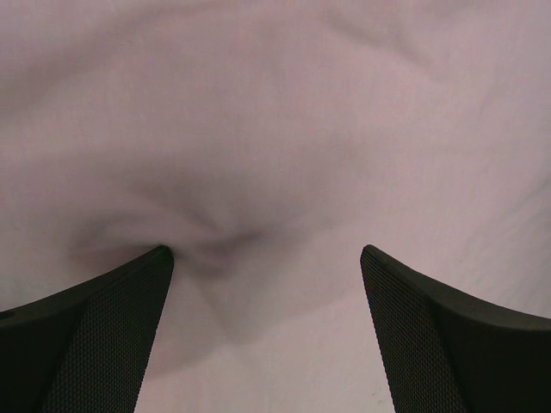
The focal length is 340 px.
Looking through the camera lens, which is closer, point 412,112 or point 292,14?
point 292,14

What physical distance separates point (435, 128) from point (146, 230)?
16.7cm

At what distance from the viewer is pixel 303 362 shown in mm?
207

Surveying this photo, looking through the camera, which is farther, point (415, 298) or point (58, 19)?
point (58, 19)

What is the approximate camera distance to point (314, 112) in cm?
16.1

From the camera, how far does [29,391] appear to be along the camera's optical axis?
0.067 meters

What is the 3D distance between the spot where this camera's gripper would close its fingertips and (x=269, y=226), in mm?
23

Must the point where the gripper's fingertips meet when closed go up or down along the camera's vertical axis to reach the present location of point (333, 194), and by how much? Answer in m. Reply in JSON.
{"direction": "up", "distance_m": 0.027}

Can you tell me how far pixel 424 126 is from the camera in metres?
0.191

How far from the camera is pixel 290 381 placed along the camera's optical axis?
0.681 feet

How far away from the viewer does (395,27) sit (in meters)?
0.165

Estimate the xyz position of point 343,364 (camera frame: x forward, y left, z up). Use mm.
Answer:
(224, -44, -103)

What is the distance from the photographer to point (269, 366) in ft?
0.645

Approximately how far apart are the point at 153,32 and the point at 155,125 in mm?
34

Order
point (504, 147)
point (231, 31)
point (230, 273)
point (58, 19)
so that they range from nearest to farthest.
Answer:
point (58, 19) → point (231, 31) → point (230, 273) → point (504, 147)

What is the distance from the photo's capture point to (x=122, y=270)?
0.363 ft

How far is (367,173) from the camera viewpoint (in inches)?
7.27

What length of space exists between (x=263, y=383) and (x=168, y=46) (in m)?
0.183

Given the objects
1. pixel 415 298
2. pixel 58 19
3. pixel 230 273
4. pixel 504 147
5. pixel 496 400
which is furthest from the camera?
pixel 504 147

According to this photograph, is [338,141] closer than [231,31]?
No

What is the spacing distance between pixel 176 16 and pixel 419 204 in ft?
0.545

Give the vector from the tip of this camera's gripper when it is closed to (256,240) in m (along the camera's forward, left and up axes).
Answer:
(0.019, 0.004, 0.004)

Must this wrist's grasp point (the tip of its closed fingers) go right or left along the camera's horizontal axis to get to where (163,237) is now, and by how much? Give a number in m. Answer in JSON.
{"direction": "left", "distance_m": 0.044}

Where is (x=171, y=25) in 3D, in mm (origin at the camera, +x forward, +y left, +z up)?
(126, 40, 70)

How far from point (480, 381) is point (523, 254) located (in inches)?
10.76

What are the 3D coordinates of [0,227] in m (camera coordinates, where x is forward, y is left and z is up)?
(0.123, 0.102, -0.006)

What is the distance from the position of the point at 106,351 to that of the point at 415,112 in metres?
0.181
